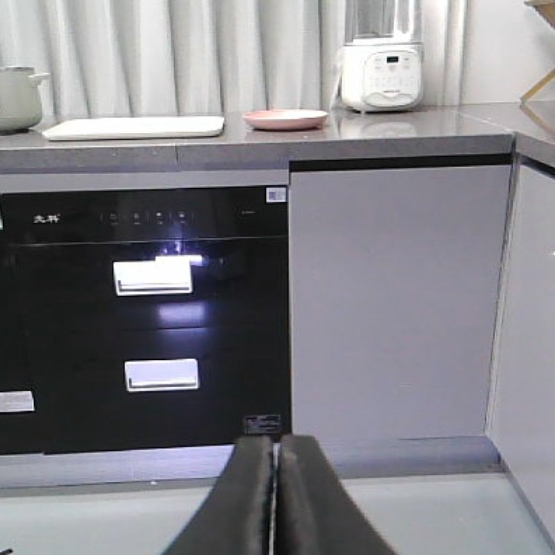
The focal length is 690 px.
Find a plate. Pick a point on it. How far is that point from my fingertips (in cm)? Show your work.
Where the fingertips would meet: at (275, 488), depth ≈ 12.0 cm
Plate: at (266, 119), depth ≈ 151.6 cm
Forward = object depth - fingertip depth = 151.6 - 12.0 = 139.6 cm
Right of the fingertips ≈ -1.7 cm
Down from the fingertips ≈ -45.5 cm
Total distance = √(forward² + right² + down²) = √(139.6² + (-1.7)² + (-45.5)²) = 146.8 cm
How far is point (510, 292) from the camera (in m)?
1.482
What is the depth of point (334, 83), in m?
1.957
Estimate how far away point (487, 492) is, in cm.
162.5
